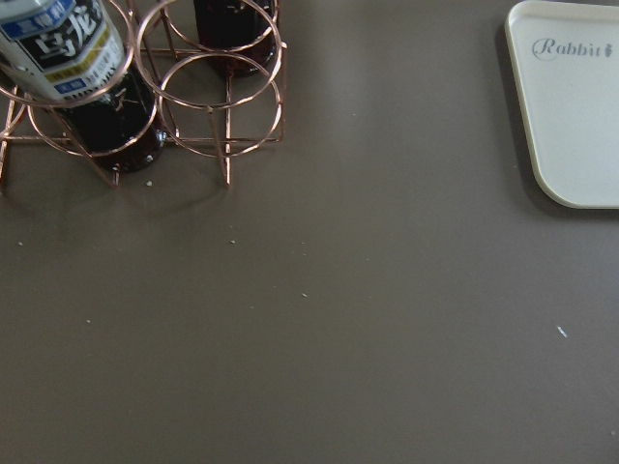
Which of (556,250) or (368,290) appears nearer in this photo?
(368,290)

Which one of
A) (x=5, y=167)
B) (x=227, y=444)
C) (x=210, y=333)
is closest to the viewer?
(x=227, y=444)

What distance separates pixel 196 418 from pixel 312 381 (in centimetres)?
8.5

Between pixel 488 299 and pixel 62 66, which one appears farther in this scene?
pixel 488 299

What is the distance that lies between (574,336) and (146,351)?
1.075 ft

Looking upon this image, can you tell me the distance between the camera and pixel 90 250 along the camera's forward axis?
0.342 metres

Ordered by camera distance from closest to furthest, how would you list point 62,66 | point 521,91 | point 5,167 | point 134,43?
point 62,66 → point 134,43 → point 5,167 → point 521,91

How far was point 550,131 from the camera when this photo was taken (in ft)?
1.344

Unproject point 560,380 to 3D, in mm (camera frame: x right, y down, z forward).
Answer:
(191, 111, 342)

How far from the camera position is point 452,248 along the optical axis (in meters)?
0.368

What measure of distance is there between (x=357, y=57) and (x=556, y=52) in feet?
0.654

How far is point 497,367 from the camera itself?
34.1 cm

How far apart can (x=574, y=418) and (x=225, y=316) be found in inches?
10.66

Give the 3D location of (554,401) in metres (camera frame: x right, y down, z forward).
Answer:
(0.184, 0.126, 0.337)

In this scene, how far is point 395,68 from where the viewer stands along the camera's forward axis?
0.420 m

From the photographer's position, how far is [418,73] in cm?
42.0

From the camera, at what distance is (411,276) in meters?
0.358

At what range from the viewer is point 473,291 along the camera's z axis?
35.8 cm

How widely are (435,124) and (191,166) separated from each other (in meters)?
0.217

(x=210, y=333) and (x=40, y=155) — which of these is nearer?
(x=210, y=333)

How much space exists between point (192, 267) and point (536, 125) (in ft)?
1.077

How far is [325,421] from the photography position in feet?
1.047

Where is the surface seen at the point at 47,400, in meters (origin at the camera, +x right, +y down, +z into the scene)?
(-0.180, 0.114, 0.307)
